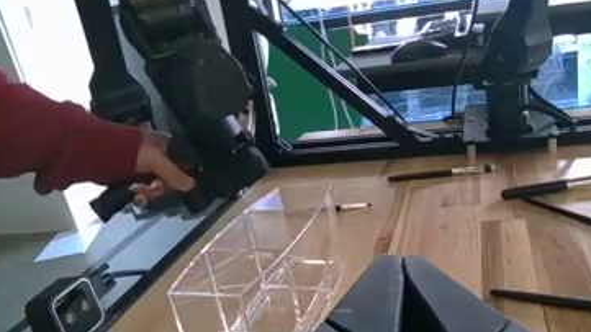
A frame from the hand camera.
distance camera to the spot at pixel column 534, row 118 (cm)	72
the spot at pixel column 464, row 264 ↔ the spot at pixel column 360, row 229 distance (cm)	14
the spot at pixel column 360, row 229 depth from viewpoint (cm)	57
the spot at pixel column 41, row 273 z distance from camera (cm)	281
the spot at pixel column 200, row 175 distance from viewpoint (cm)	50
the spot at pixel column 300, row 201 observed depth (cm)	68
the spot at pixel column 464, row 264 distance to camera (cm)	46
